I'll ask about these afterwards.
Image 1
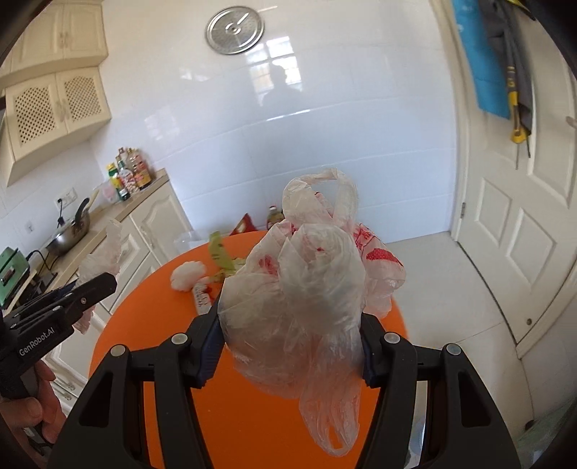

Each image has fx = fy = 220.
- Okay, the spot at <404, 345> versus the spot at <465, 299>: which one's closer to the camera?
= spot at <404, 345>
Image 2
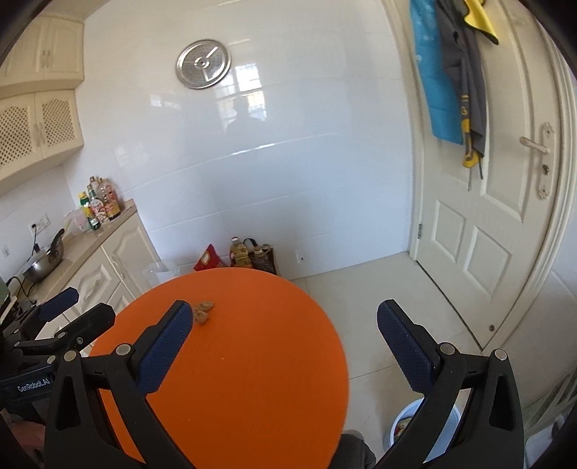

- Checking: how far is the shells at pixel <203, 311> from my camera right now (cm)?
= 42.3
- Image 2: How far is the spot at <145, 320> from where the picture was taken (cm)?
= 43.3
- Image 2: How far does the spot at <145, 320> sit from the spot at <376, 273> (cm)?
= 138.0
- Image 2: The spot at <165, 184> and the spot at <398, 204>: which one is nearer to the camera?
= spot at <165, 184>
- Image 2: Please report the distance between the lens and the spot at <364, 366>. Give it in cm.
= 88.9
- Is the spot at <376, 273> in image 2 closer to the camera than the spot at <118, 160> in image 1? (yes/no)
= No
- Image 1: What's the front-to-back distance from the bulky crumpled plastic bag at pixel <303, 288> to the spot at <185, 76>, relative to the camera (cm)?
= 78.5
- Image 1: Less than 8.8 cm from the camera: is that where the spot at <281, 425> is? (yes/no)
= No
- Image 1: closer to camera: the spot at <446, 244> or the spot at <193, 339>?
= spot at <193, 339>
